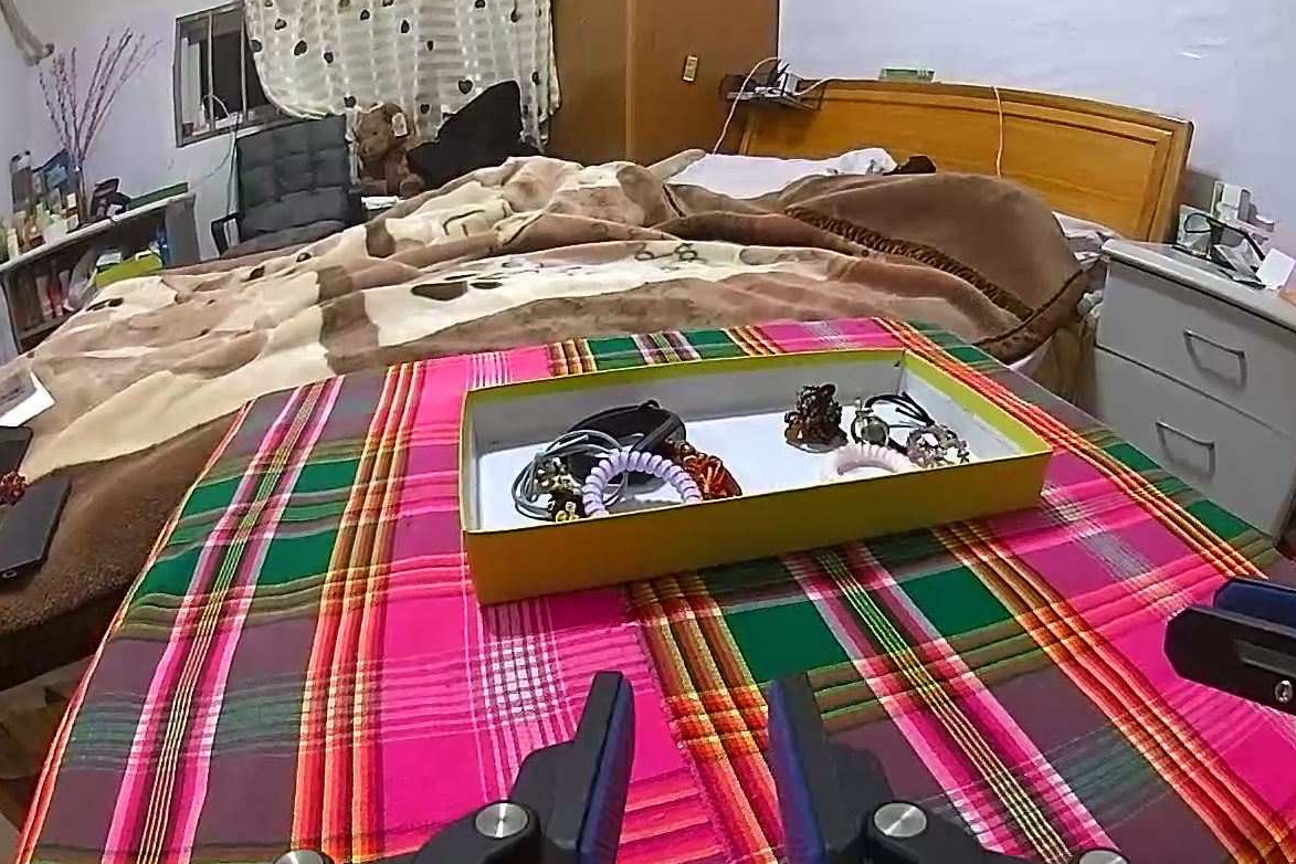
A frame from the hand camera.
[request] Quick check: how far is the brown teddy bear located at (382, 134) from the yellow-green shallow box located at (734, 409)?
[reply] 94.3 in.
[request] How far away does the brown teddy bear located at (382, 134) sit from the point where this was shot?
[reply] 78.7 in.
